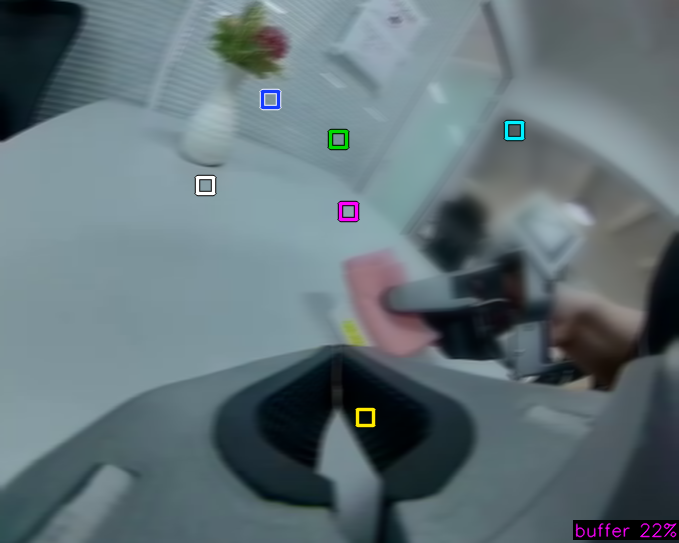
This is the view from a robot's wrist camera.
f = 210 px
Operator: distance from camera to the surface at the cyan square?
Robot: 282.7 centimeters.
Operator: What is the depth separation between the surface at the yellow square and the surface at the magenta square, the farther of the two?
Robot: 51.6 centimeters.
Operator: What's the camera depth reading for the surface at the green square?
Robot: 93.5 centimeters.
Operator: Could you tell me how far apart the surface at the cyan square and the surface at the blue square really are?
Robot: 465.6 centimeters.
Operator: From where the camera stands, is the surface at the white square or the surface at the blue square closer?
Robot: The surface at the white square.
